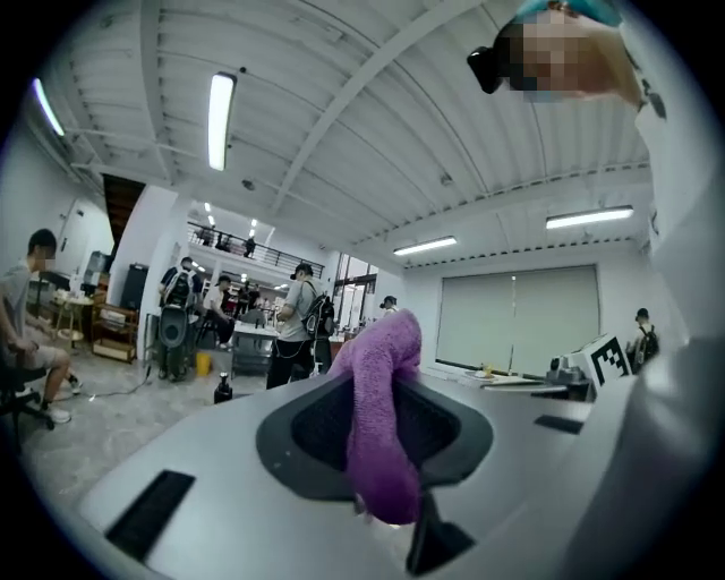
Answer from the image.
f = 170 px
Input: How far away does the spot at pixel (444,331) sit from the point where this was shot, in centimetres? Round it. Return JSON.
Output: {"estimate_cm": 399}
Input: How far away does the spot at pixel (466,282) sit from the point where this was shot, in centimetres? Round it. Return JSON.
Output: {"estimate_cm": 386}
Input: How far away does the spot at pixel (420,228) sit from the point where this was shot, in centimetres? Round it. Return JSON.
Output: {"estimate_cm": 259}
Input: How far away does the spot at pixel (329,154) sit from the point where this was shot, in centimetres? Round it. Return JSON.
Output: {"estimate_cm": 159}
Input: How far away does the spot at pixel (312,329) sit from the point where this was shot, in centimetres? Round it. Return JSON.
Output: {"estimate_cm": 163}
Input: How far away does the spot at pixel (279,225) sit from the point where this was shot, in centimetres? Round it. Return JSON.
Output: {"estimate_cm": 286}
